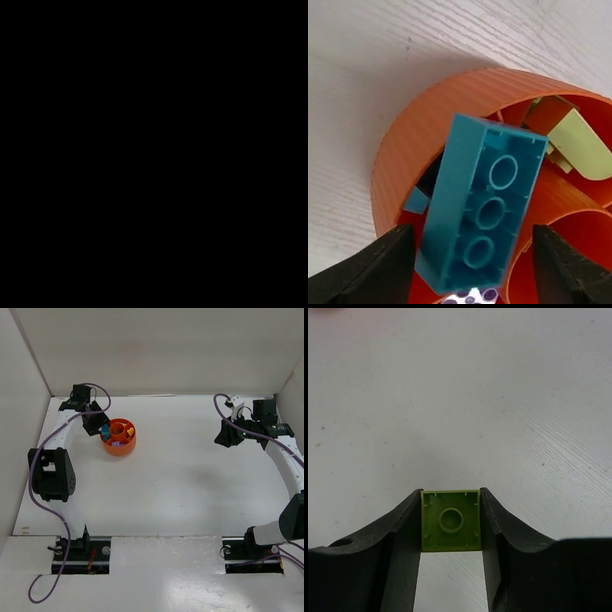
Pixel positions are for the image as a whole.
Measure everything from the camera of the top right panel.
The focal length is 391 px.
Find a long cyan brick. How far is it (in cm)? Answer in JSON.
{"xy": [483, 205], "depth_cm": 13.1}
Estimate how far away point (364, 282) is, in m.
0.09
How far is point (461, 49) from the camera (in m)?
0.23
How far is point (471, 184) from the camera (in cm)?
12.8
